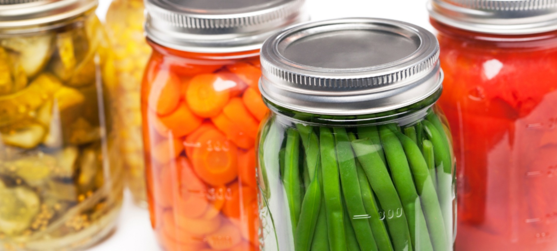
**Question:** What is the maximum extent of the silver metal jar lid near column 350, row 67? (in mm)
**Answer:** 69 mm

